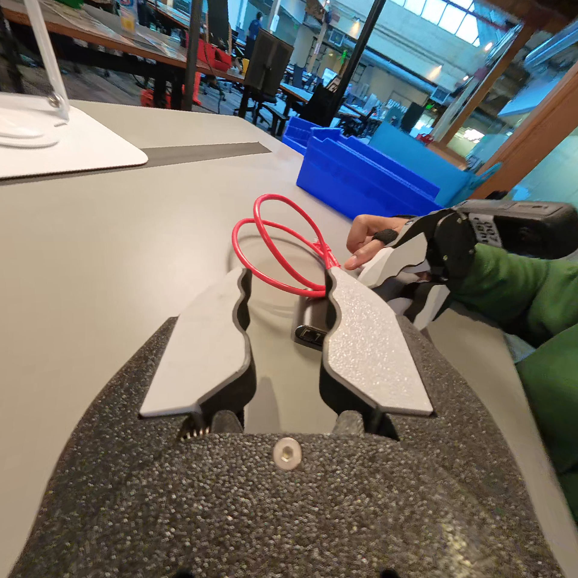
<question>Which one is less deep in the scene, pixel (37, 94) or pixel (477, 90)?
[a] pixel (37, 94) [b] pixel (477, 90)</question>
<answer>a</answer>
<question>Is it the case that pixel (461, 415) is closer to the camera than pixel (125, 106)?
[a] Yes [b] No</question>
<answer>a</answer>
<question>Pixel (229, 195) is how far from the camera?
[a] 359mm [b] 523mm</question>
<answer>a</answer>
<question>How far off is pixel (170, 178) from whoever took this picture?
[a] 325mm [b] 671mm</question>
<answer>a</answer>
